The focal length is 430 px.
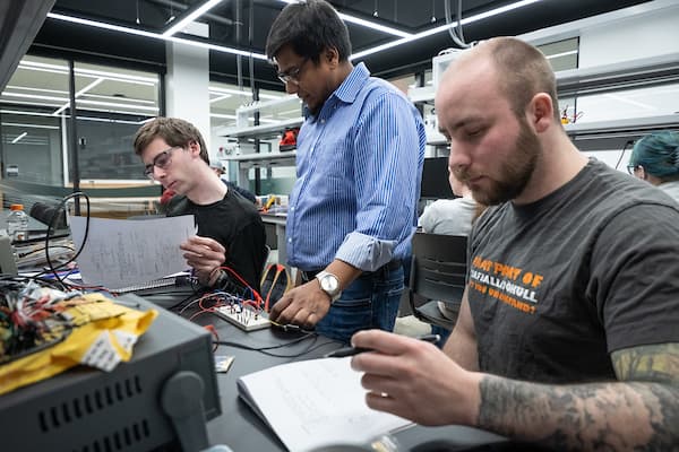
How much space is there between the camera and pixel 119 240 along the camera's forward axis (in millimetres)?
1154

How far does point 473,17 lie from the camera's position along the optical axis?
3.44 m

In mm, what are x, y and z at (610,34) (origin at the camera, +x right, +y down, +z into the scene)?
(2630, -1861, 4164)

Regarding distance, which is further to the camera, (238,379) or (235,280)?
(235,280)

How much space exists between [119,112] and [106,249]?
16.4ft

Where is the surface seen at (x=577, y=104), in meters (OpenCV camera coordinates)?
(2.43, -1.24, 4.38)

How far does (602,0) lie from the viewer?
393cm

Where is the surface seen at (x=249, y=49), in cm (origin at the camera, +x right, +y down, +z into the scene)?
(-92, -180, 437)

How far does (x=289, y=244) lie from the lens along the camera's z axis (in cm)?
129

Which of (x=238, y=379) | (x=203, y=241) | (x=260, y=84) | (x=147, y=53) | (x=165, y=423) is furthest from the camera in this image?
(x=260, y=84)

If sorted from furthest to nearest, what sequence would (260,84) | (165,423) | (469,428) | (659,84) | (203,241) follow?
(260,84)
(659,84)
(203,241)
(469,428)
(165,423)

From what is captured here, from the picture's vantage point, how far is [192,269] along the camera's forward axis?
1.36 meters

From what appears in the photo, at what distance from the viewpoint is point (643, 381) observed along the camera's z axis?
1.63 feet

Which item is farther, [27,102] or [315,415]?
[27,102]

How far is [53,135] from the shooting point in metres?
5.34

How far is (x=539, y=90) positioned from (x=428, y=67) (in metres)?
5.33

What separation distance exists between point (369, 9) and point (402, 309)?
336cm

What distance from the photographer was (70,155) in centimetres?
504

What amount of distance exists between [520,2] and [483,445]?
349 cm

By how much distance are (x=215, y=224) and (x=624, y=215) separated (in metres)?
1.29

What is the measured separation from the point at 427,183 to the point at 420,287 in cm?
164

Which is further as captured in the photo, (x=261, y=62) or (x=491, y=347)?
(x=261, y=62)

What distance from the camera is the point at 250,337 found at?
2.93 feet
